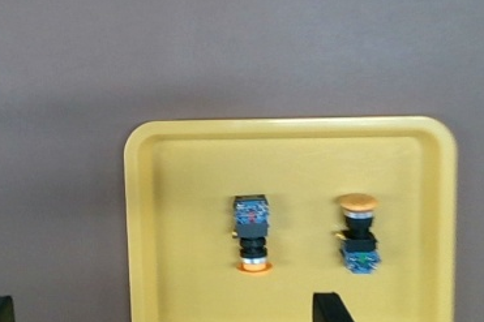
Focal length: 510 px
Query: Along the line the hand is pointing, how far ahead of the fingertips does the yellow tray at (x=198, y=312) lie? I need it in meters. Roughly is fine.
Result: 0.38 m
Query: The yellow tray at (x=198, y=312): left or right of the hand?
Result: right
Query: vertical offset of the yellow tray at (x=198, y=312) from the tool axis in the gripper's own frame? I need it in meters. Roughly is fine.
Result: down 0.20 m
